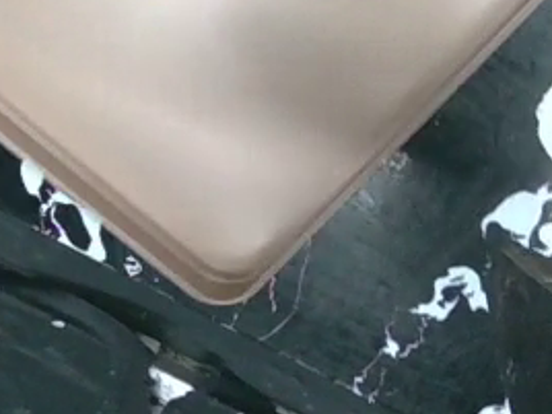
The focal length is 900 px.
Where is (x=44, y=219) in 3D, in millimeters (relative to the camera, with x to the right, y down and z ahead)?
(-80, 4, 307)

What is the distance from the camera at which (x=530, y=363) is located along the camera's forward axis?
132 millimetres

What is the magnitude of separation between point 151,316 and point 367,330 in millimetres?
75

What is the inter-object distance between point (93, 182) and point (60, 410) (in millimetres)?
91

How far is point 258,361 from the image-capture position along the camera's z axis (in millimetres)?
308

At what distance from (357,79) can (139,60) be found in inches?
2.73

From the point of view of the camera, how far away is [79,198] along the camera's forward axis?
293 mm

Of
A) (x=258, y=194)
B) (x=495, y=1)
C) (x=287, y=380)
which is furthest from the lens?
(x=287, y=380)

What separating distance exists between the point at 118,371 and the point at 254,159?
3.78 inches

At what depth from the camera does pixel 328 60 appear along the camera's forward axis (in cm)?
27.0

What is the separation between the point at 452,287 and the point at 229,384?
0.278ft

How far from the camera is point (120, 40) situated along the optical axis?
28.0cm

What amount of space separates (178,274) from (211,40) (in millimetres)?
77

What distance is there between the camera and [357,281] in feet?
0.952

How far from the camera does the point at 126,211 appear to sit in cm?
29.6

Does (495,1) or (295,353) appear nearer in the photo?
(495,1)

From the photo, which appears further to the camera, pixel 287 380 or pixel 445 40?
pixel 287 380

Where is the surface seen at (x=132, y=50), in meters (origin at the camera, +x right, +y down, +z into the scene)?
(-0.046, -0.050, 0.280)

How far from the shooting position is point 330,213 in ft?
0.922

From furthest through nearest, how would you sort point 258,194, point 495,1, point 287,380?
point 287,380 → point 258,194 → point 495,1

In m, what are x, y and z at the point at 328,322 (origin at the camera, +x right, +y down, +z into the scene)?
(0.017, 0.037, 0.297)

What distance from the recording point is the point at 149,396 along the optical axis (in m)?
0.321

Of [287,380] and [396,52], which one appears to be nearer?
[396,52]
